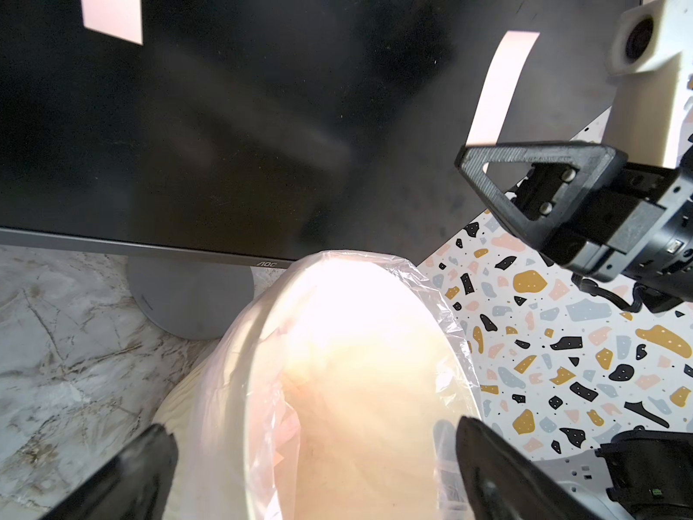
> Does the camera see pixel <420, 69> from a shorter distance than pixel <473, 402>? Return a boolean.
true
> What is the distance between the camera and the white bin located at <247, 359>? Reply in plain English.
The z-distance from the camera to the white bin located at <247, 359> is 14.8 centimetres.
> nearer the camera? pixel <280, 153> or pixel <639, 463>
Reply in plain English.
Of pixel <280, 153> and pixel <639, 463>, the camera is closer to pixel <280, 153>.
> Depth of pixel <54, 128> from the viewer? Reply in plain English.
In camera coordinates, pixel <54, 128> has a depth of 14.0 centimetres.
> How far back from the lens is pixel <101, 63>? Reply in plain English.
The distance between the camera and pixel <101, 63> comes out to 13.0 centimetres.
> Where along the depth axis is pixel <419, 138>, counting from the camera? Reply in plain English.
In camera coordinates, pixel <419, 138> has a depth of 27.4 centimetres.
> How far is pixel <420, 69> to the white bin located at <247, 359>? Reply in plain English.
Pixel <420, 69> and the white bin located at <247, 359> are 21.6 centimetres apart.
